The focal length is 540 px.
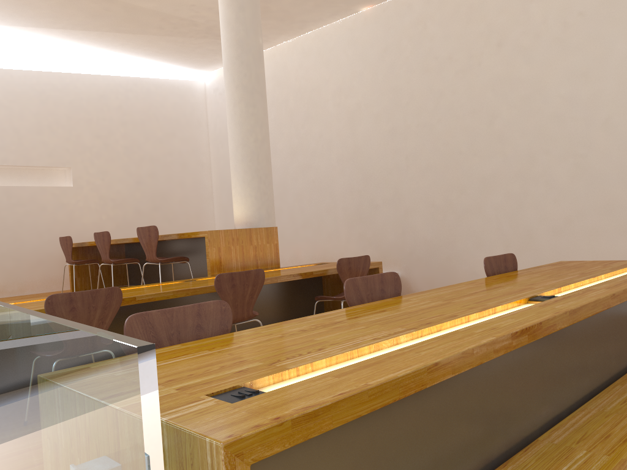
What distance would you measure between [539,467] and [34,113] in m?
7.39

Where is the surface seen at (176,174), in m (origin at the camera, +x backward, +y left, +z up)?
(-8.43, 2.14, 0.94)

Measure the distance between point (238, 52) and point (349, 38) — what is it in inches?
69.3

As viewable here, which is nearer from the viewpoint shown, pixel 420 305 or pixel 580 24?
pixel 420 305

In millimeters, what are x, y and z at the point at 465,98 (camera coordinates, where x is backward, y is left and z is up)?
(-5538, -1552, 1396)

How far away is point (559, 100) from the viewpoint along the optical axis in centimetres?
487

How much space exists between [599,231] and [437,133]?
1.91 metres

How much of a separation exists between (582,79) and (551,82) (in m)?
0.27

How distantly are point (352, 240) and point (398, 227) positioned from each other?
729 mm

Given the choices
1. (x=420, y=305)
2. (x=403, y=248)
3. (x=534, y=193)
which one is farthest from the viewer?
(x=403, y=248)

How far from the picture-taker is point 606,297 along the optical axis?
194cm

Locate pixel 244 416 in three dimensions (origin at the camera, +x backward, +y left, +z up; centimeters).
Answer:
(-91, 12, -30)

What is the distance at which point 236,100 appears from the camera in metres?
5.45

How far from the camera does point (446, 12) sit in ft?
18.5

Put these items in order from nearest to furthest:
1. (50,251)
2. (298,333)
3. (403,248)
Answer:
1. (298,333)
2. (403,248)
3. (50,251)

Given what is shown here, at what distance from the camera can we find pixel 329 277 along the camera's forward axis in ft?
17.2

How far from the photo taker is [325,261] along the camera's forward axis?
280 inches

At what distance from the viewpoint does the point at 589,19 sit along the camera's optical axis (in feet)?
15.3

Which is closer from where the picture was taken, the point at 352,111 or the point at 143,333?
the point at 143,333

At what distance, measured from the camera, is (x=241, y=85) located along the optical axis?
5439 mm

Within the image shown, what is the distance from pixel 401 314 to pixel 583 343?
1.98 feet

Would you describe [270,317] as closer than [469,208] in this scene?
Yes

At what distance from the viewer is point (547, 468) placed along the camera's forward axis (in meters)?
1.32
